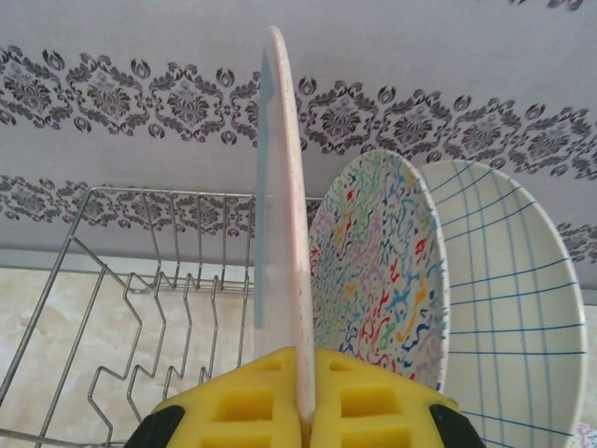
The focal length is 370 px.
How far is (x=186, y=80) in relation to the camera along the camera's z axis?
0.265 meters

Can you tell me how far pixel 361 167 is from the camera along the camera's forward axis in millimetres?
285

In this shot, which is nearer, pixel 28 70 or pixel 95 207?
pixel 28 70

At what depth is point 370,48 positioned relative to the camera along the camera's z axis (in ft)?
0.802

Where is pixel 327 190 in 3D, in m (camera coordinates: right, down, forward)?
(0.028, -0.036, 0.357)

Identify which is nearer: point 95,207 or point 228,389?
point 228,389

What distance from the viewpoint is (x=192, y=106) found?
28.3cm

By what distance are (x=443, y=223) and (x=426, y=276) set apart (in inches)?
4.13

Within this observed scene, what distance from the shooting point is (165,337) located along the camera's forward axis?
1.239ft

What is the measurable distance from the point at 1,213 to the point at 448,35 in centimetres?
45.6

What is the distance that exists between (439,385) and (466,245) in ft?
0.413

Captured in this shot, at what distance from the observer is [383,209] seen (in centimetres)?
25.0

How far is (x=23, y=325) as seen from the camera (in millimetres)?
368

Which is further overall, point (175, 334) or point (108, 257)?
point (108, 257)

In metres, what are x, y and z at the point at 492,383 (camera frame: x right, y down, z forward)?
(0.113, 0.090, 0.211)

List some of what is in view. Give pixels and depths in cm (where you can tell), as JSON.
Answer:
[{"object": "cream plate", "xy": [283, 186]}, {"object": "floral plate", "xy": [373, 280], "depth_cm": 24.3}]

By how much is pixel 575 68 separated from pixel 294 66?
0.641 feet

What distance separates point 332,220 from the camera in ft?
1.116
